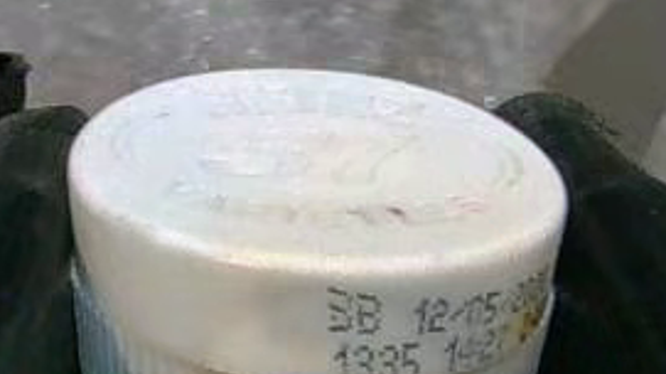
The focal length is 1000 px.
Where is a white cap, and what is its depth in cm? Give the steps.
Location: (298, 232)
Edges: (79, 290), (549, 290)
Apparent size = 549 - 79 = 470 px
Actual size ≈ 3.1 cm
Depth = focal length × actual size / apparent size = 1000 × 3.1 / 470 = 6.6 cm
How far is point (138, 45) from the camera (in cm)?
16.8
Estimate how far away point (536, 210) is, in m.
0.067
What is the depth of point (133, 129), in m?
0.080
